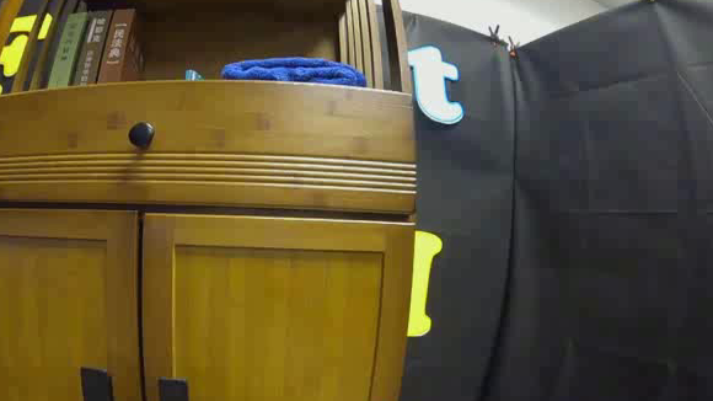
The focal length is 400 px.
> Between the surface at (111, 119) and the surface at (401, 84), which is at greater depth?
The surface at (401, 84) is further away.
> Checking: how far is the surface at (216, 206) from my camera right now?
It's roughly 35.8cm from the lens.
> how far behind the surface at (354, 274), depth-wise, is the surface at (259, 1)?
Around 39.1cm deeper.
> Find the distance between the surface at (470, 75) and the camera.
121.7cm from the camera.
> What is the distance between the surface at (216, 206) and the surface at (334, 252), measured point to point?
~12.5cm
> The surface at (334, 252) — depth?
About 37.4cm.
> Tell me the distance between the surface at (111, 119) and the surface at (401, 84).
Around 32.5cm, point to point.
